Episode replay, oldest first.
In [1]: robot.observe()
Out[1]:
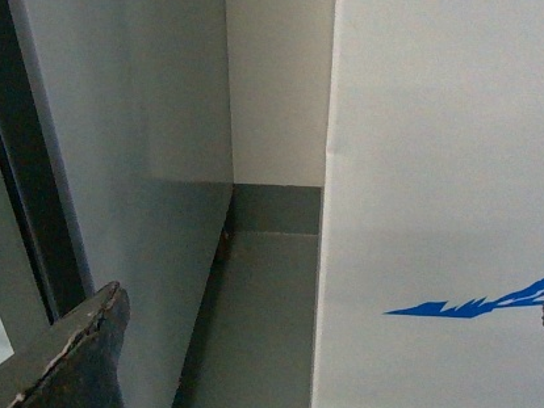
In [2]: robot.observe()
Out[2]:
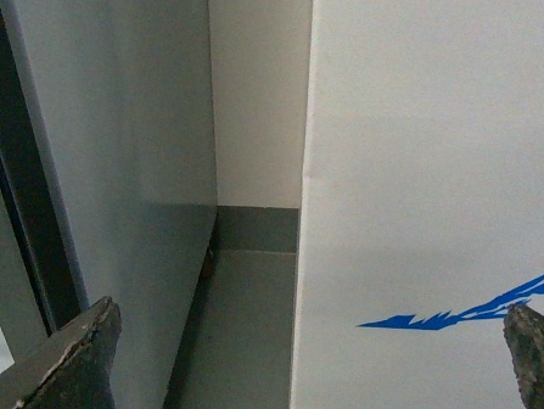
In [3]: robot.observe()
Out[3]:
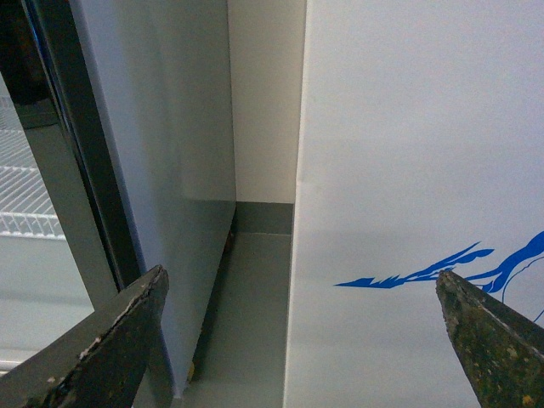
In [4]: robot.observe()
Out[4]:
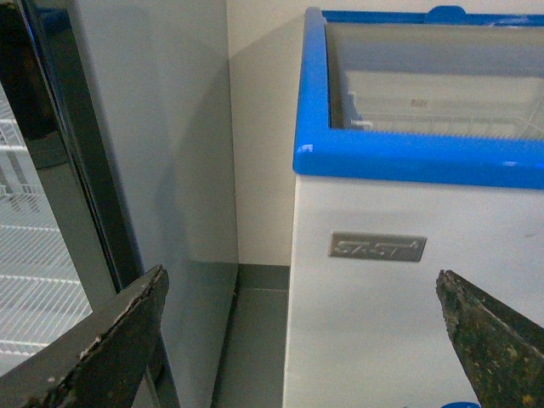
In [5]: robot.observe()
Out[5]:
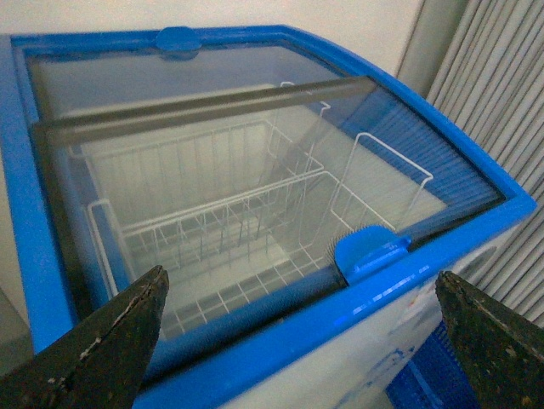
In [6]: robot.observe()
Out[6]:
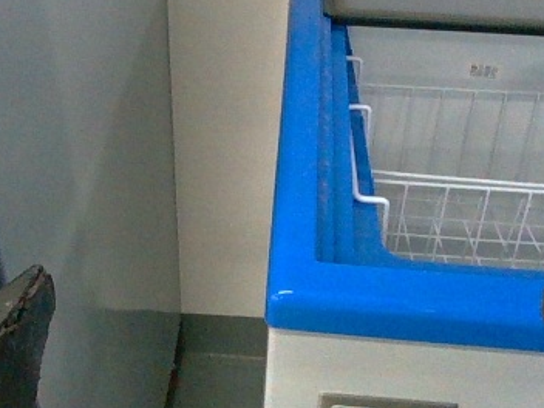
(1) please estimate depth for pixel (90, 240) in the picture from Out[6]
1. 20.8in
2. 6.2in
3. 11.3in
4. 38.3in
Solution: 1
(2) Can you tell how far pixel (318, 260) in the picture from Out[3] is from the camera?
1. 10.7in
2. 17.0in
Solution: 1
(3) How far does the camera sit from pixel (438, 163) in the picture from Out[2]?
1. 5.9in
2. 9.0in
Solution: 2
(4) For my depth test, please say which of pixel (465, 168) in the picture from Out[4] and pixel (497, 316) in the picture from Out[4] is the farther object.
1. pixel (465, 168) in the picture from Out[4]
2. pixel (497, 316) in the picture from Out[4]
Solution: 1
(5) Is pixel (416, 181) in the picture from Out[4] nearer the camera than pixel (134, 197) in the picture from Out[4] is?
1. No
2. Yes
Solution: 2
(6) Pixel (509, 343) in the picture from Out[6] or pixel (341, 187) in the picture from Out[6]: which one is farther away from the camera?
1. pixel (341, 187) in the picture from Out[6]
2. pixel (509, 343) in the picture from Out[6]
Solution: 1
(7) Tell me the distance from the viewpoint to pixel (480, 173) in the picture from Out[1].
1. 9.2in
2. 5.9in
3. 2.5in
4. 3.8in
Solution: 1
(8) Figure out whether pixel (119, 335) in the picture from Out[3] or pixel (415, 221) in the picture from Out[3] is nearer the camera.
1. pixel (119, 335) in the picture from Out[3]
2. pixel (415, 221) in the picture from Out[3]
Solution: 1
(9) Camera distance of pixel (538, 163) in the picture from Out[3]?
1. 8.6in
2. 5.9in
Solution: 1
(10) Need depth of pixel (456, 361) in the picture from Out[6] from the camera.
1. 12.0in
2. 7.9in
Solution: 1
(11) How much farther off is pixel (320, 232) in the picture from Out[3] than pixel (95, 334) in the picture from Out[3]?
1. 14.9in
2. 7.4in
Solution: 2
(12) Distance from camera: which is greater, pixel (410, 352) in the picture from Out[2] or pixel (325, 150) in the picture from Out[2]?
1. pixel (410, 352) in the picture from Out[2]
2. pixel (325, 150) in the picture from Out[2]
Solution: 1
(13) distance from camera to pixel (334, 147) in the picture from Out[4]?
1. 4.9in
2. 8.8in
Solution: 2
